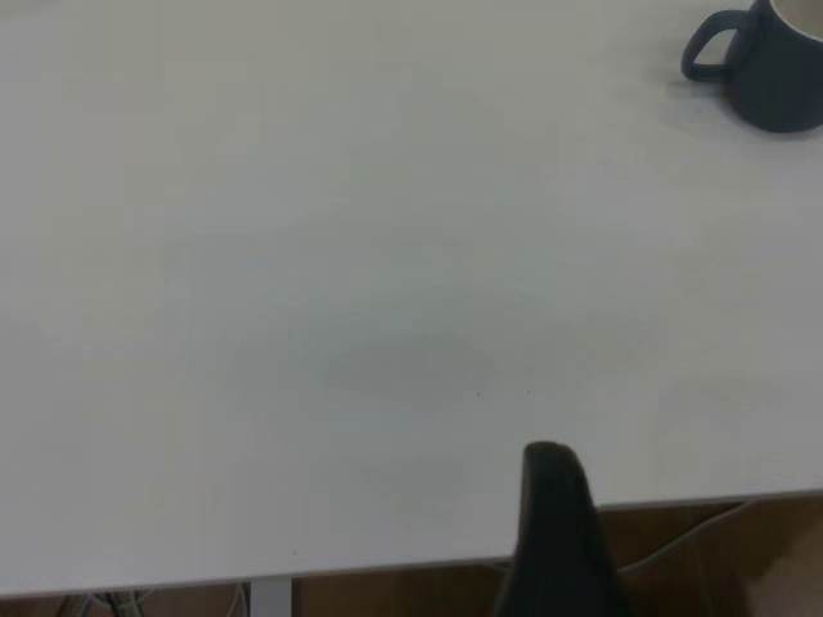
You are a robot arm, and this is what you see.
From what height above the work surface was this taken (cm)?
46.8cm
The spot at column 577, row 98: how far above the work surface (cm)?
0.0cm
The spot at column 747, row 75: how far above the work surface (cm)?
3.5cm
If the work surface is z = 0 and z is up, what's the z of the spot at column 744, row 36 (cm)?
5.6cm
